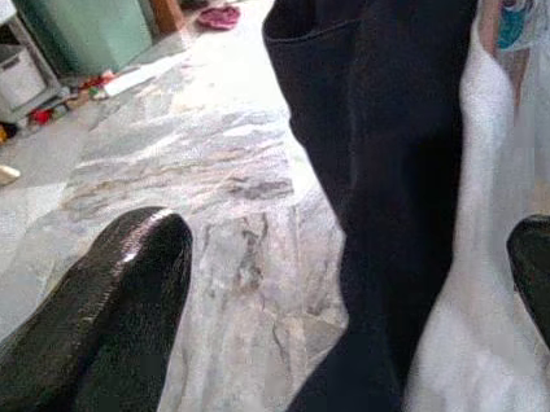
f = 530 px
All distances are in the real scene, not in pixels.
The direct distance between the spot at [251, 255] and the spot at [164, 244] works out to 1110 mm.
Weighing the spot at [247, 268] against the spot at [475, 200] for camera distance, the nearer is the spot at [475, 200].
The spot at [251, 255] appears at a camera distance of 1193 mm.
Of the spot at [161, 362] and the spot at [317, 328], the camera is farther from the spot at [317, 328].
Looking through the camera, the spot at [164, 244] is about 89 mm away.
